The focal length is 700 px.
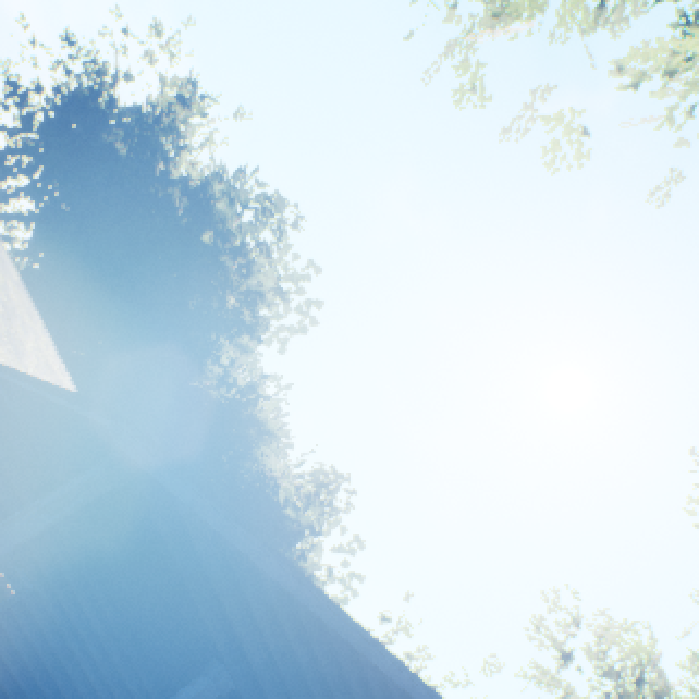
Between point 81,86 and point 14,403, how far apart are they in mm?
42885

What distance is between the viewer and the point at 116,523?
7.31 metres

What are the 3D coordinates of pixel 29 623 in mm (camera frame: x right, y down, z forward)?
(-5059, 4327, 10004)

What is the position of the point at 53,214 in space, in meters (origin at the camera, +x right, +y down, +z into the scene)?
(-17.85, -7.98, 39.93)

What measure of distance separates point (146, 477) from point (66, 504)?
738 mm

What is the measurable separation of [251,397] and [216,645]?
1550 inches

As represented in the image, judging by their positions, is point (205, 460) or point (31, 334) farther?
point (205, 460)

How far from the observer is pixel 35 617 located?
10072 mm

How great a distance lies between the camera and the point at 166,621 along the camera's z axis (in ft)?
25.7

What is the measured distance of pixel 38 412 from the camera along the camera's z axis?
25.3 ft

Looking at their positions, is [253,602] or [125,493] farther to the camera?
[253,602]

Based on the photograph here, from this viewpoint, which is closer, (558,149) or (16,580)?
(558,149)

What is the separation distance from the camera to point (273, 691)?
6.96 metres

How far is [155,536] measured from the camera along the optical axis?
20.2 feet

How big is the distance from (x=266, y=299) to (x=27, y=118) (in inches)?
739

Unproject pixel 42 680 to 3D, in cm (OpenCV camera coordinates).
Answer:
(-496, 534, 1019)

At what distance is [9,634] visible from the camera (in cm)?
981

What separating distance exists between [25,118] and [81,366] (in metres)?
16.6

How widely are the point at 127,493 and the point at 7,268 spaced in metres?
8.86

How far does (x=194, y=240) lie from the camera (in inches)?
1532

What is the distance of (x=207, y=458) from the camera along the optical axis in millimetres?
41814

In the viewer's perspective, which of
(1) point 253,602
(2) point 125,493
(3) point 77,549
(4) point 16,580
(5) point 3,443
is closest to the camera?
(2) point 125,493

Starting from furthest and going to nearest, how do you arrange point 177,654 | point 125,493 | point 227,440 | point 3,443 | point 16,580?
point 227,440 > point 16,580 > point 3,443 > point 177,654 > point 125,493
